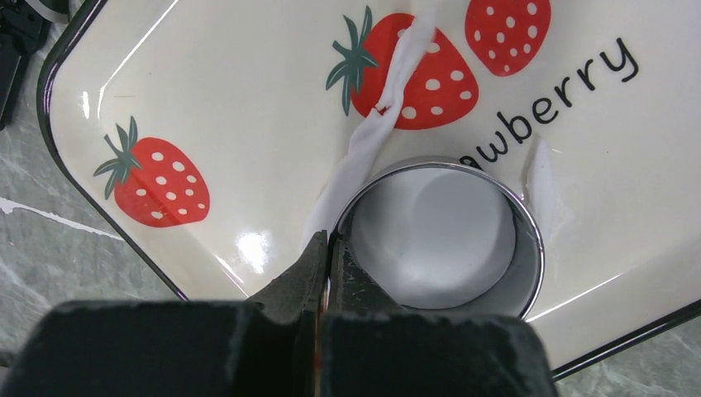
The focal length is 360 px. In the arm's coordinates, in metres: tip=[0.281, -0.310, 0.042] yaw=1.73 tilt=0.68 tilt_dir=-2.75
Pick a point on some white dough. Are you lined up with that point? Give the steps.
White dough: pixel (431, 231)
Where the gripper would land if lowered vertically: (348, 222)
Error right in the image ~ 0.040 m
Error up in the image ~ 0.003 m
Image right, in the arm's axes = (cos(yaw), sin(yaw)) = (cos(1.73), sin(1.73)) = (-0.159, 0.987)
Image up, in the arm's axes = (-sin(yaw), cos(yaw)) = (-0.987, -0.159)
Move = error right * image right + error up * image up = 0.040 * (-0.159, 0.987) + 0.003 * (-0.987, -0.159) = (-0.009, 0.039) m
Target = tip + move = (0.281, -0.310) + (-0.009, 0.039) = (0.272, -0.271) m
Distance to move = sqrt((-0.009)**2 + 0.039**2) = 0.040 m
Lined up (within 0.02 m)? 0.040 >= 0.02, so no
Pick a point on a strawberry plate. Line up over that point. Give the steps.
Strawberry plate: pixel (205, 101)
Where the gripper would land if lowered vertically: (348, 222)
Error right in the image ~ -0.070 m
Error up in the image ~ 0.058 m
Image right, in the arm's axes = (cos(yaw), sin(yaw)) = (cos(1.73), sin(1.73)) = (-0.159, 0.987)
Image up, in the arm's axes = (-sin(yaw), cos(yaw)) = (-0.987, -0.159)
Move = error right * image right + error up * image up = -0.070 * (-0.159, 0.987) + 0.058 * (-0.987, -0.159) = (-0.046, -0.078) m
Target = tip + move = (0.281, -0.310) + (-0.046, -0.078) = (0.235, -0.388) m
Distance to move = sqrt((-0.046)**2 + (-0.078)**2) = 0.091 m
Lined up to begin with (within 0.02 m)? 0.091 >= 0.02, so no
